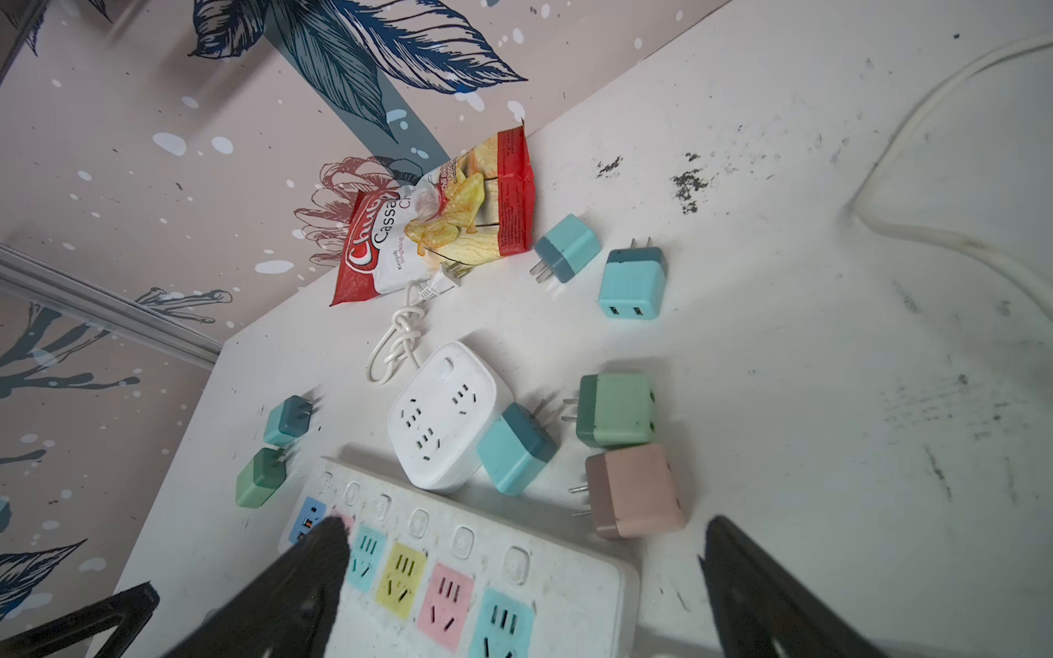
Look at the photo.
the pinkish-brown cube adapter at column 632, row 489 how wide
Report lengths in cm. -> Around 4.8 centimeters across.
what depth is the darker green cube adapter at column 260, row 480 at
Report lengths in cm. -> Close to 39.5 centimeters.
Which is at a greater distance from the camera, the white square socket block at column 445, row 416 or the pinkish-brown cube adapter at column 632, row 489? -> That's the white square socket block.
